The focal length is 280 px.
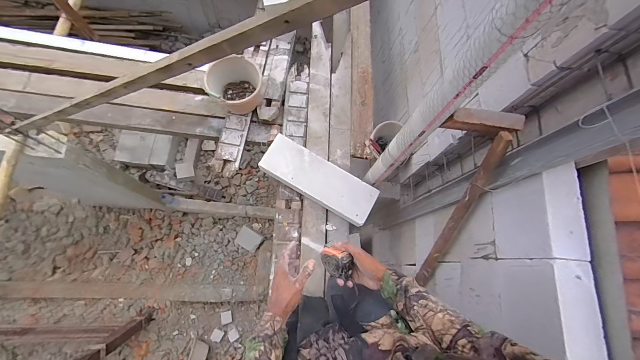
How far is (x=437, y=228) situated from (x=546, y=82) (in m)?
0.71

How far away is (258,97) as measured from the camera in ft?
5.30

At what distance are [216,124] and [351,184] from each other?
83.9cm

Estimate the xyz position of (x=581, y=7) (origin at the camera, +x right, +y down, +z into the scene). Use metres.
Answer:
(0.608, -0.402, 0.659)

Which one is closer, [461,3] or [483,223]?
[483,223]

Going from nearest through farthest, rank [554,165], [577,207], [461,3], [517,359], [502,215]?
[517,359], [554,165], [577,207], [502,215], [461,3]

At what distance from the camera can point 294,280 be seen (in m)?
0.59

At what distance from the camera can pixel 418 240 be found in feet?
4.92

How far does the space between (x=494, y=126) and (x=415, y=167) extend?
755 mm

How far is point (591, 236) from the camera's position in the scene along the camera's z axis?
71.6 cm

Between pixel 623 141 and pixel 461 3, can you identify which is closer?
pixel 623 141

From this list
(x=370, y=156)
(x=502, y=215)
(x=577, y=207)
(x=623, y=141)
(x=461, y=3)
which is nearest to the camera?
(x=623, y=141)

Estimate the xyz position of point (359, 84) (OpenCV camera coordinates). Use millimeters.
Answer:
(245, -591, 1743)

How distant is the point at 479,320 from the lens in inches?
36.16

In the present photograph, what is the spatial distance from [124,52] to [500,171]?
7.043 feet

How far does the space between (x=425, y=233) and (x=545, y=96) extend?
78.9 centimetres

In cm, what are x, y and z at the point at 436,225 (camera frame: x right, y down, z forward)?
(53.8, 20.8, 130.3)

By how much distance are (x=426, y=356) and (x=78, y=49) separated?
2.38 meters

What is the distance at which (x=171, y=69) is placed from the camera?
68.4 cm

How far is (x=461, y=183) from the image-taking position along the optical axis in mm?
1106

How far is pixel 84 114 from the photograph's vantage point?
1.52m

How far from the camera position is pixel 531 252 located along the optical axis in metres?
0.75

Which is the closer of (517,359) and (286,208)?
(517,359)
